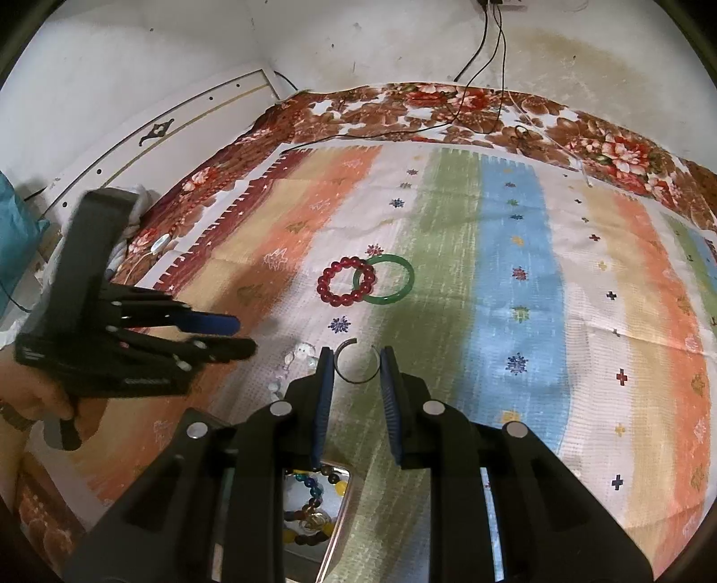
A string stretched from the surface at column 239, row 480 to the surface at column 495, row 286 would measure 31.2 cm.
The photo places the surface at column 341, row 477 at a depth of 19.2 cm.
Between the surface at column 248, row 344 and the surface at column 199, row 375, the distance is 13.7 cm.
